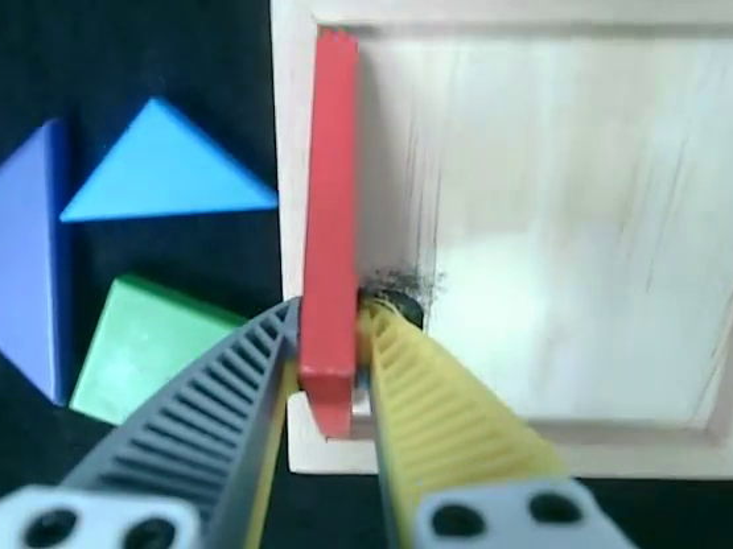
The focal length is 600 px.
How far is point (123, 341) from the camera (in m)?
0.134
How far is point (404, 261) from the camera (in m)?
0.136
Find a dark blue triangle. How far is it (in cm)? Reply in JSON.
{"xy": [9, 252], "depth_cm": 12.6}
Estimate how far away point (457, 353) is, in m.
0.143
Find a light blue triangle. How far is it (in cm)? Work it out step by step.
Location: (164, 166)
Edge pixels: (161, 101), (168, 216)
Size in the image = √((168 − 161)² + (216 − 101)²) = 115 px
Physical size ≈ 2.4 cm
Distance = focal length × physical size ÷ size in the image = 600 × 2.4 ÷ 115 = 12.5 cm
